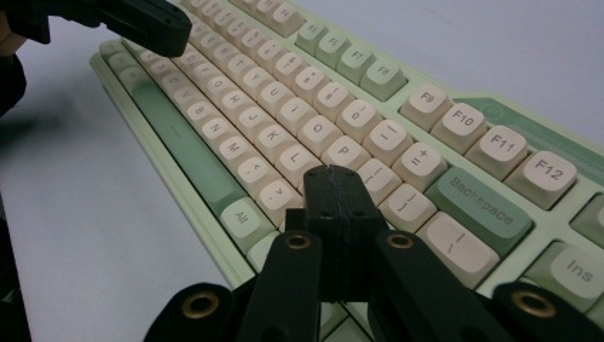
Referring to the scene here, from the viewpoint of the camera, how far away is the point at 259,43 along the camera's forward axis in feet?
0.646

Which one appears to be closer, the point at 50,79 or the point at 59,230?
the point at 59,230

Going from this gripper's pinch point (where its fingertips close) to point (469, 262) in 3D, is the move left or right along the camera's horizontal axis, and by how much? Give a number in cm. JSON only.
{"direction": "right", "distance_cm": 5.2}

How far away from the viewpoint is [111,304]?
6.16 inches

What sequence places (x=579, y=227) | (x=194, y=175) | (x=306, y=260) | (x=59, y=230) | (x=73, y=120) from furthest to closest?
(x=73, y=120) → (x=59, y=230) → (x=194, y=175) → (x=579, y=227) → (x=306, y=260)

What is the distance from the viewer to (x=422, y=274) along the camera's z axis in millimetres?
58

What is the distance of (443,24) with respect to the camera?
230 mm

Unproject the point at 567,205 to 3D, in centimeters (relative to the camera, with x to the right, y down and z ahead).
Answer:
(10.3, 1.4, 11.9)

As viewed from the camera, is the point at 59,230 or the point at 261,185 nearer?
the point at 261,185

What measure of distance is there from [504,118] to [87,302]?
225mm

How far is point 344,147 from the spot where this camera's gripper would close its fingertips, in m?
0.041

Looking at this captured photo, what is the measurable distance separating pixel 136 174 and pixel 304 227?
16.1cm

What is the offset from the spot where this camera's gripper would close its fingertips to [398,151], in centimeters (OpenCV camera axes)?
(3.5, -1.5, 2.8)

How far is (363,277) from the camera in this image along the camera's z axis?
0.251 feet

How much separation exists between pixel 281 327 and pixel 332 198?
43 mm

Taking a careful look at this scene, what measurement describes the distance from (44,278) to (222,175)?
0.119 m

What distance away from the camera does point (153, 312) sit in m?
0.151

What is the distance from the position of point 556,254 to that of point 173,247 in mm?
170

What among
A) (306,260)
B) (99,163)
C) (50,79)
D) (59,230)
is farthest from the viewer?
(50,79)

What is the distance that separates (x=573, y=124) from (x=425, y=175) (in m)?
0.108

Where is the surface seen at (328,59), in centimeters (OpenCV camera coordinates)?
(1.6, -6.5, 18.0)

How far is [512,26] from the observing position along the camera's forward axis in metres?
0.217

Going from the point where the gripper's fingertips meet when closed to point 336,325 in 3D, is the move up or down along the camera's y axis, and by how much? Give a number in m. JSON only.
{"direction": "down", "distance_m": 0.049}

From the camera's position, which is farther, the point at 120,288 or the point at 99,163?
the point at 99,163

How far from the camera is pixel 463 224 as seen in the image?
4.76 inches

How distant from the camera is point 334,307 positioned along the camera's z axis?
11.0 cm

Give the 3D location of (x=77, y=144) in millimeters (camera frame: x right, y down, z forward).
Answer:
(-163, -19, 224)
